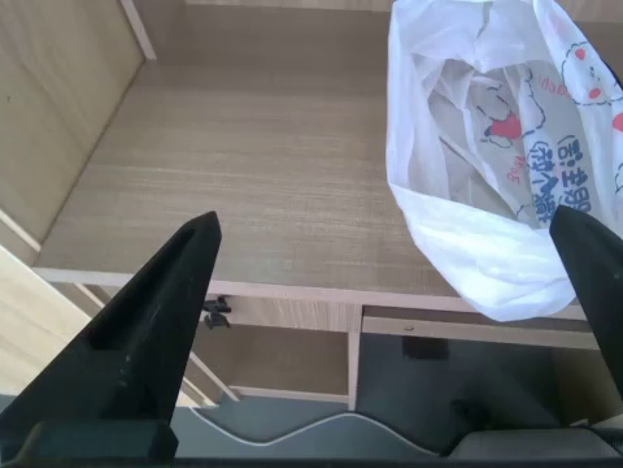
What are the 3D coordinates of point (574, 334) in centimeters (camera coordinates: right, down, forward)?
(29.2, 11.2, 45.0)

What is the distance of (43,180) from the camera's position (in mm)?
440

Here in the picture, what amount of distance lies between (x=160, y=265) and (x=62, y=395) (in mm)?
37

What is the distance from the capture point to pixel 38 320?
572 mm

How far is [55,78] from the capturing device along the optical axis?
1.468ft

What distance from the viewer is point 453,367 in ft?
3.434

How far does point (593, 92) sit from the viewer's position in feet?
1.347

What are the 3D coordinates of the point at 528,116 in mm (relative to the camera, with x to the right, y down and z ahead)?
(253, -137, 479)

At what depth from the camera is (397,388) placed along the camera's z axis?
40.54 inches

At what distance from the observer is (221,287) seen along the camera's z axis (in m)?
0.413

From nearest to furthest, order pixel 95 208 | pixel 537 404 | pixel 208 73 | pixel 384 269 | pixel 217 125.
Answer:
pixel 384 269
pixel 95 208
pixel 217 125
pixel 208 73
pixel 537 404

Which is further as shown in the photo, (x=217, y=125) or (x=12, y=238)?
(x=217, y=125)

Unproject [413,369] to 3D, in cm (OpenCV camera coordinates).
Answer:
(25.7, 34.3, 105.2)

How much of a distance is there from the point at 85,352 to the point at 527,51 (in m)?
0.558

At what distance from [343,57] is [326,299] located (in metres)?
0.363

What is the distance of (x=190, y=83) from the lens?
573mm

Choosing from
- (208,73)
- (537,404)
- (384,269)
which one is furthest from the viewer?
(537,404)

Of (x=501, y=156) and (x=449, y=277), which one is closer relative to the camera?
(x=449, y=277)

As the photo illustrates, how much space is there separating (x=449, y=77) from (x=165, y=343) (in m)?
0.536

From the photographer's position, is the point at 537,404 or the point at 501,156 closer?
the point at 501,156

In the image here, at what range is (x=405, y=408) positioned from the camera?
100.4 centimetres

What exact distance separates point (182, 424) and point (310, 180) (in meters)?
0.813

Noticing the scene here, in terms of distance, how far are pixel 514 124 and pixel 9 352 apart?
851 mm
